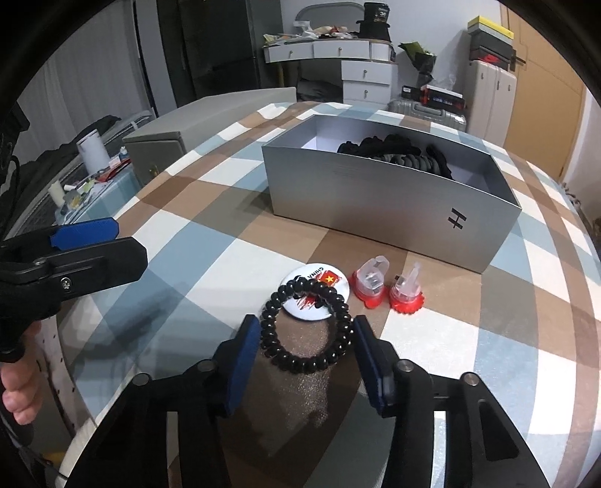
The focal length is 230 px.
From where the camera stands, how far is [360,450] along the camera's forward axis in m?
0.081

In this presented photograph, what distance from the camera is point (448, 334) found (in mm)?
115

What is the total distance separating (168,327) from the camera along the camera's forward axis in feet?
0.426

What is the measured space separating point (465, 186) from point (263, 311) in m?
0.137

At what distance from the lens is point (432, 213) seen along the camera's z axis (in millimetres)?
128

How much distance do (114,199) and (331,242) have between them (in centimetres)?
80.5

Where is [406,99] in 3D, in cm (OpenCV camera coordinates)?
(58.5, -94.3, 102.1)

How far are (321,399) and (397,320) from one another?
6.3 cm

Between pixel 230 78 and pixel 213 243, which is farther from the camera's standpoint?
pixel 230 78

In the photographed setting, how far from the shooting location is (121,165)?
0.634m

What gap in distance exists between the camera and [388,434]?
0.278 ft

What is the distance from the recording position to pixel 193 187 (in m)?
0.244

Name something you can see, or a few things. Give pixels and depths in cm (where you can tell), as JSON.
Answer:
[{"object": "black spiral hair tie", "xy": [306, 326]}, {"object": "round white badge", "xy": [342, 290], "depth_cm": 13.5}, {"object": "grey open box", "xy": [375, 202], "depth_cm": 14.3}]

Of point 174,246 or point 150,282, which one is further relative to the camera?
point 174,246

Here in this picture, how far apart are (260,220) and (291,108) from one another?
401 millimetres

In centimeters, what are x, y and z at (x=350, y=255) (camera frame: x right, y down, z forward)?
(3.1, -0.3, 16.0)

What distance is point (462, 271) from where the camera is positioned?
0.471ft

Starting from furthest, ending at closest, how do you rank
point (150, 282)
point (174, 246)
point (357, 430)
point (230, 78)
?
point (230, 78) → point (174, 246) → point (150, 282) → point (357, 430)
